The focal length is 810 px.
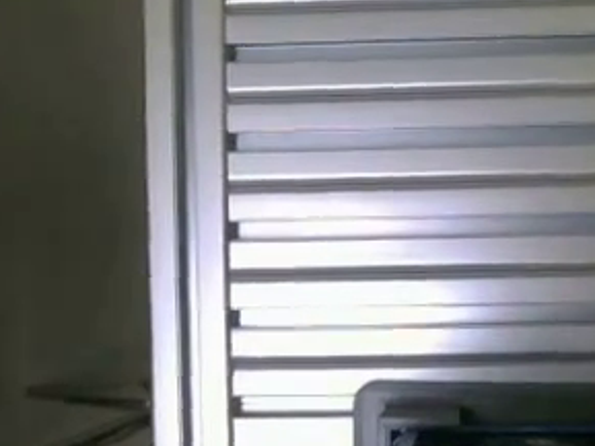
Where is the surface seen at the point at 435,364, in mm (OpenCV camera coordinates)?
(61, 63, 353)

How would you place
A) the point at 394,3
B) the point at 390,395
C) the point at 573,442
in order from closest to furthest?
the point at 573,442
the point at 390,395
the point at 394,3

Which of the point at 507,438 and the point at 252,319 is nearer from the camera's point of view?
the point at 507,438

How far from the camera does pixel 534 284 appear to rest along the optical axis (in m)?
0.35

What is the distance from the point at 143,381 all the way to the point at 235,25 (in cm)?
91.9

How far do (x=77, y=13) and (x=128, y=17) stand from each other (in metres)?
0.08

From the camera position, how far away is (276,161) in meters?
0.38

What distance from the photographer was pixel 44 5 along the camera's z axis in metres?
1.30

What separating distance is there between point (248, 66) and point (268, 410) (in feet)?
0.51

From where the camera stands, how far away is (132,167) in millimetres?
1252

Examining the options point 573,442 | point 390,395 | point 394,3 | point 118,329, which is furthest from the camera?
point 118,329

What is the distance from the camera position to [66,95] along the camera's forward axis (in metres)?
1.28

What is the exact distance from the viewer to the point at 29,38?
4.276ft

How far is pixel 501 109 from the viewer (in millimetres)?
357

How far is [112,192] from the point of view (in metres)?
1.26

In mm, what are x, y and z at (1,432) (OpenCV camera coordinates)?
(-440, 318, 1262)

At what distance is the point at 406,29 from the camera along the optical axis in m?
0.37

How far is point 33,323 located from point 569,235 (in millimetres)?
1059

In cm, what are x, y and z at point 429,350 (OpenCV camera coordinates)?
(5.9, 5.7, 35.4)

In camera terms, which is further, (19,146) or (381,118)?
(19,146)

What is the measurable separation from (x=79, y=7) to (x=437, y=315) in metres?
1.07

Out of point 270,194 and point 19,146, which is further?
point 19,146

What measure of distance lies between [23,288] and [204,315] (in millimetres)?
967
